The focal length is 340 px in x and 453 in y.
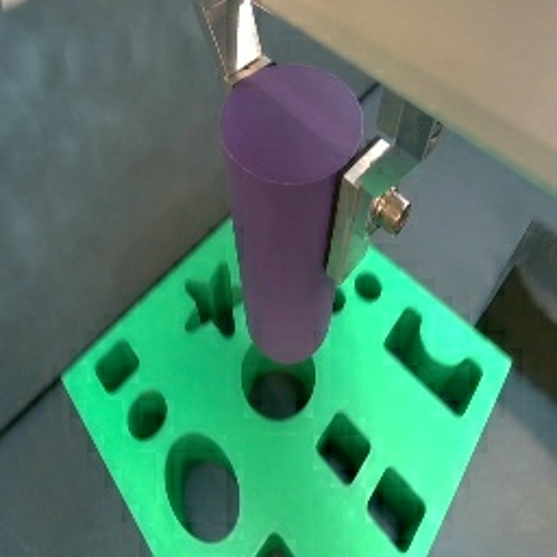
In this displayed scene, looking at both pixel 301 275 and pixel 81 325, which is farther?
pixel 81 325

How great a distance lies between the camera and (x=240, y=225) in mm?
127

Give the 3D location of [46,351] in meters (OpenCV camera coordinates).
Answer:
(-0.195, 0.046, 0.292)

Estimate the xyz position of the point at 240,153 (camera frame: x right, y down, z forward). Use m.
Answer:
(-0.010, -0.031, 0.110)

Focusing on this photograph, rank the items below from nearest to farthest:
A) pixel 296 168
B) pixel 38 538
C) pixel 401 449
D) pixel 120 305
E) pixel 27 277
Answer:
pixel 296 168 → pixel 401 449 → pixel 38 538 → pixel 27 277 → pixel 120 305

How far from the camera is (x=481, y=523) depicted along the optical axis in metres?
0.24

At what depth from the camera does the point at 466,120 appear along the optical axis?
0.209ft

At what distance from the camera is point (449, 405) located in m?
0.27

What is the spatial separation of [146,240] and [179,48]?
153mm

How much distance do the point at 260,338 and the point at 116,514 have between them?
0.17 m

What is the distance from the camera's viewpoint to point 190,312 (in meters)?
0.27

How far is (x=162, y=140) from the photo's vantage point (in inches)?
13.65

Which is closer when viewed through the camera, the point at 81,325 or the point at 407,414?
the point at 407,414

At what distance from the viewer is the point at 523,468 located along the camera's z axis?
0.26 meters

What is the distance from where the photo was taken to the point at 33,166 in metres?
0.28

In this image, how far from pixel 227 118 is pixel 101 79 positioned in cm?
25.9

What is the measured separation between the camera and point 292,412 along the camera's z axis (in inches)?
10.89

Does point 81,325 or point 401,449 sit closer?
point 401,449

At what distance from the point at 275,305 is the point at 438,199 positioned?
1.053ft

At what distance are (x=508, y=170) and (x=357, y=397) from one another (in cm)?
33.3

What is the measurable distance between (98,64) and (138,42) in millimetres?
42

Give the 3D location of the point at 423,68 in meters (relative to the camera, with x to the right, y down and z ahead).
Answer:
(0.029, -0.030, 0.065)

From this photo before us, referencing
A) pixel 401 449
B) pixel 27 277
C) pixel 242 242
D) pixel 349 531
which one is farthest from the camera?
pixel 27 277
